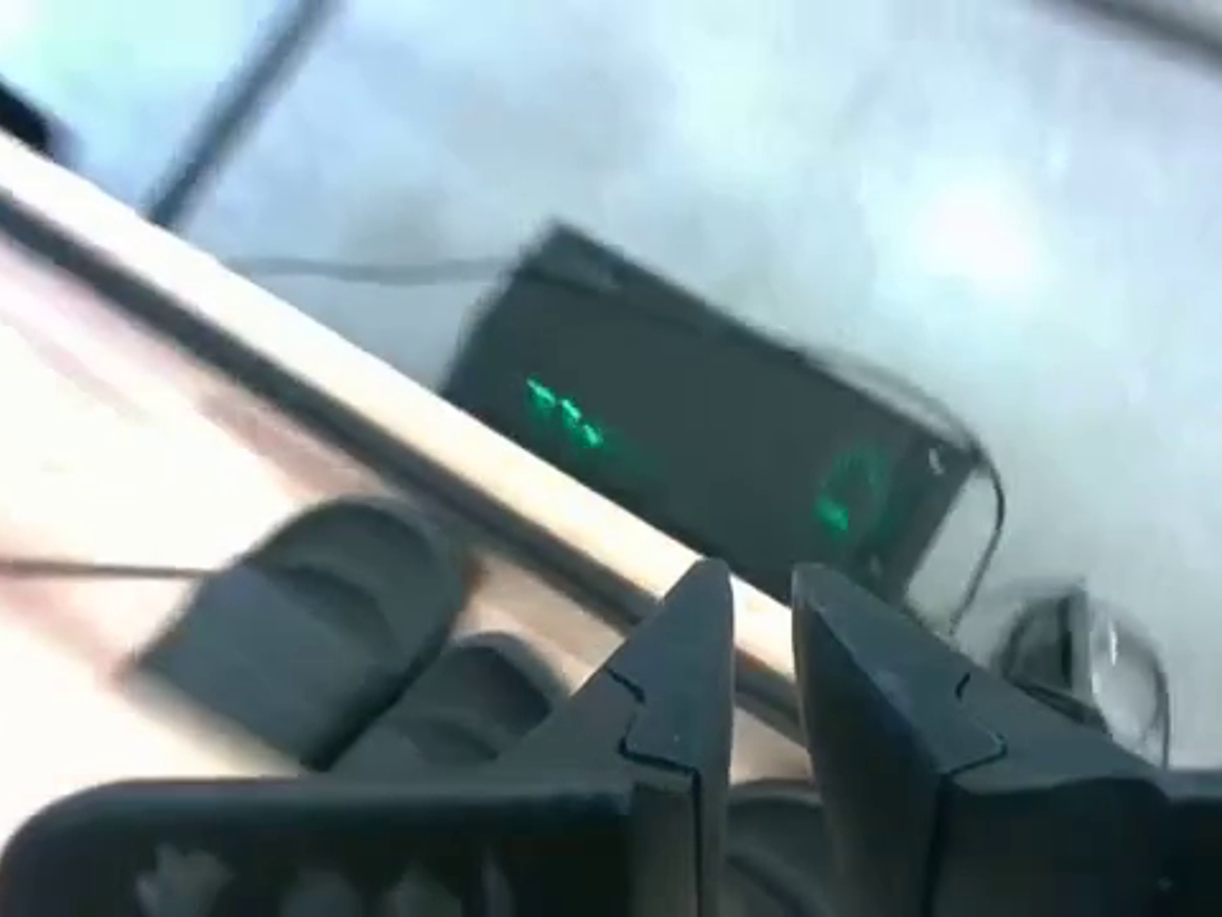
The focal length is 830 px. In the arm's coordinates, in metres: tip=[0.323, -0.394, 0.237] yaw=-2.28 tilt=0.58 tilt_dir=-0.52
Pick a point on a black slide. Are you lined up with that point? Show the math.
Black slide: at (301, 640)
Going straight down, the gripper lands at: (799, 623)
Error right in the image: about -0.191 m
Error up in the image: about -0.009 m
Image right, in the arm's axes = (cos(yaw), sin(yaw)) = (cos(-2.28), sin(-2.28)) = (-0.651, -0.759)
Image up, in the arm's axes = (-sin(yaw), cos(yaw)) = (0.759, -0.651)
Move = error right * image right + error up * image up = -0.191 * (-0.651, -0.759) + (-0.009) * (0.759, -0.651) = (0.118, 0.151) m
Target = tip + move = (0.323, -0.394) + (0.118, 0.151) = (0.441, -0.243) m
Distance to move = sqrt(0.118^2 + 0.151^2) = 0.192 m
Lined up (within 0.02 m)? 0.192 >= 0.02, so no
